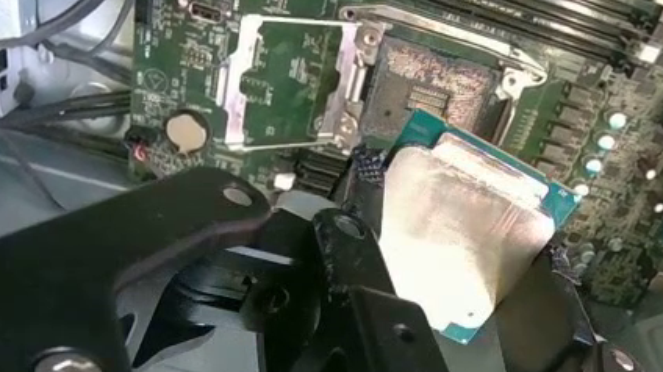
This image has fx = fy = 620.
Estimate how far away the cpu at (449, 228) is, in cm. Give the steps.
True size: about 3.9 cm
Opposite edges: (383, 188), (522, 272)
Size in the image = sqrt((522 - 383)^2 + (272 - 188)^2) = 162 px
Distance = focal length * true size / size in the image = 620 * 3.9 / 162 = 14.9 cm
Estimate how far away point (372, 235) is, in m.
0.116
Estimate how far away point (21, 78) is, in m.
0.320
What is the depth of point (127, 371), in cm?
6.5
